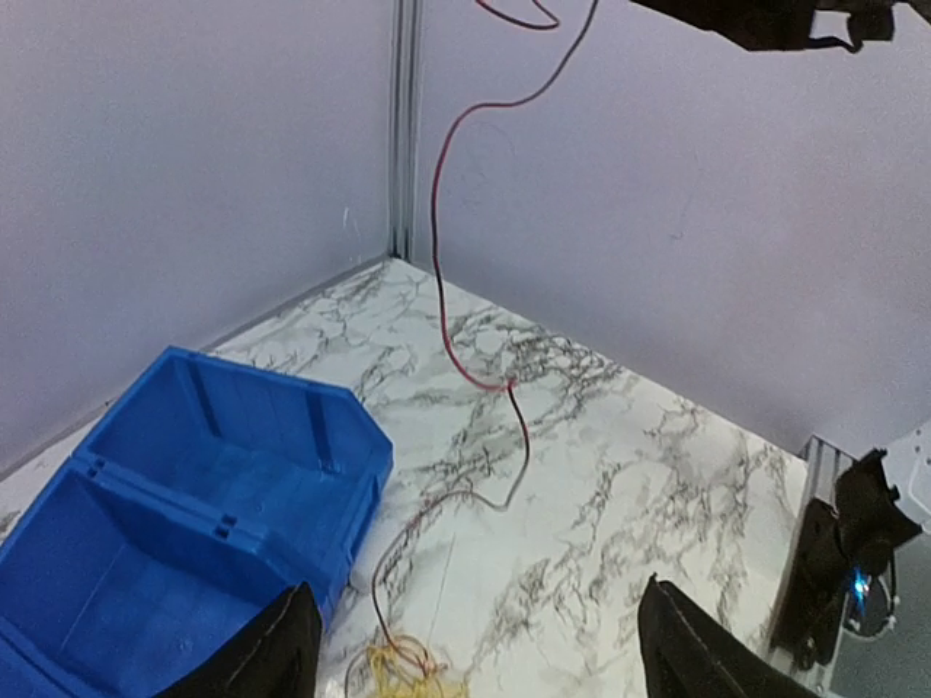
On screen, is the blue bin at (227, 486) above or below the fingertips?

The blue bin at (227, 486) appears above the fingertips in the 2D image.

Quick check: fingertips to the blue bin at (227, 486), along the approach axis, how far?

Still 27.5 centimeters.

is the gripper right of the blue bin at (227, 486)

yes

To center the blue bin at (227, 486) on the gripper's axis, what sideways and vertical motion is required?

Go 24.4 centimeters to the left and 20.5 centimeters down.

